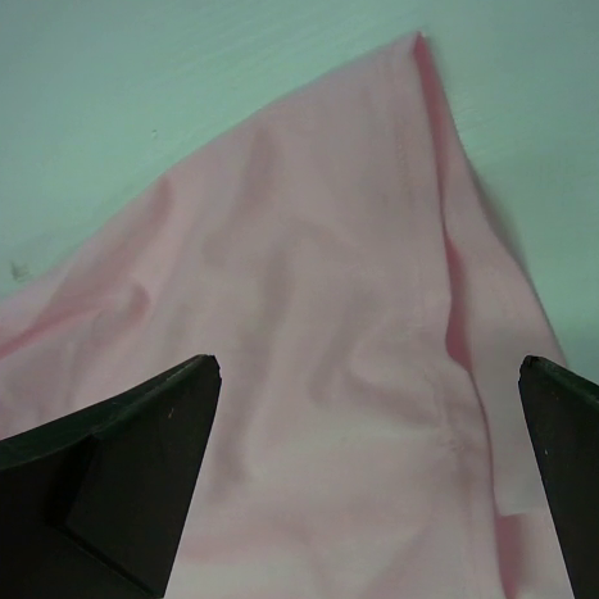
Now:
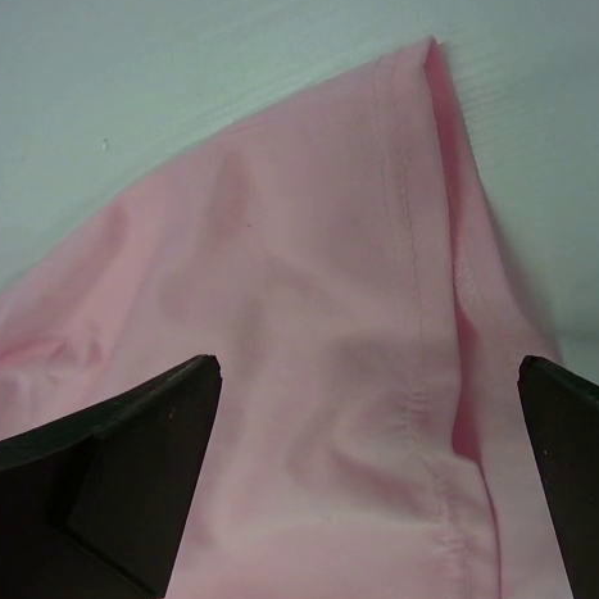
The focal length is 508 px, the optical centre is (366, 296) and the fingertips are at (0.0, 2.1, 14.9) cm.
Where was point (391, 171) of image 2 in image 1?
[391, 138]
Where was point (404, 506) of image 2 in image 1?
[409, 415]
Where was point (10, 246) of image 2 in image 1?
[68, 221]
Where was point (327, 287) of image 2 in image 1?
[342, 237]
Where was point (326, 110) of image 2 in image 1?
[338, 92]
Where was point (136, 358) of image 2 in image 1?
[179, 308]
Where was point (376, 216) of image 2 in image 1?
[380, 176]
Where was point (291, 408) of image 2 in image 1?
[312, 342]
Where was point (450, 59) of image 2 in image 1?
[432, 49]
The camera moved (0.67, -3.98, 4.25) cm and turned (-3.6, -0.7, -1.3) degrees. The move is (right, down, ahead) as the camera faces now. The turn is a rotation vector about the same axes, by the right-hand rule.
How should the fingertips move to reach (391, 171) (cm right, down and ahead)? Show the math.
In image 1: (391, 138)
Lens distortion: small
Without the rotation = (391, 138) rotated by (3.6, 0.7, 1.3) degrees = (402, 103)
Parallax in y = 103 − 171 = -68 px
Pixels from centre = 103 − 296 = -193 px
Depth = (focal length × move down − pixels from centre × move ahead) ÷ parallax = (508 × (-3.98) − (-193) × 4.25) ÷ (-68) = (-2021.84 − (-820.25)) ÷ (-68) = -1201.59 ÷ (-68) = 17.7 cm
Right of the camera = (x − centre x) × depth ÷ focal length = (391 − 366) × 17.7 ÷ 508 = 0.9 cm
Down from the camera = (y − centre y) × depth ÷ focal length = (171 − 296) × 17.7 ÷ 508 = -4.4 cm
Offset = (right, down, depth) − fingertips = (0.9, -4.4, 17.7) − (0.0, 2.1, 14.9) = (0.9, -6.5, 2.8) cm
Would the fingertips close on that exact spot? no
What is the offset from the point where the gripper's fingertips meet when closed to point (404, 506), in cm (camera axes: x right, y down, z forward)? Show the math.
In image 1: (409, 415)
Lens distortion: small
Without the rotation = (409, 415) rotated by (3.6, 0.7, 1.3) degrees = (412, 383)
Parallax in y = 383 − 506 = -123 px
Pixels from centre = 383 − 296 = 87 px
Depth = (focal length × move down − pixels from centre × move ahead) ÷ parallax = (508 × (-3.98) − 87 × 4.25) ÷ (-123) = (-2021.84 − 369.75) ÷ (-123) = -2391.59 ÷ (-123) = 19.4 cm
Right of the camera = (x − centre x) × depth ÷ focal length = (404 − 366) × 19.4 ÷ 508 = 1.5 cm
Down from the camera = (y − centre y) × depth ÷ focal length = (506 − 296) × 19.4 ÷ 508 = 8.0 cm
Offset = (right, down, depth) − fingertips = (1.5, 8.0, 19.4) − (0.0, 2.1, 14.9) = (1.5, 5.9, 4.5) cm
Would the fingertips close on that exact spot? no
